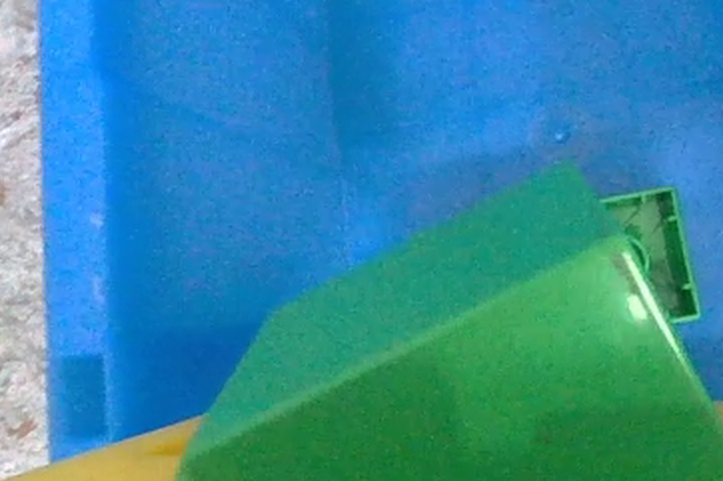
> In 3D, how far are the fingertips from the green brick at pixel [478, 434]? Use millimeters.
It's 32 millimeters.
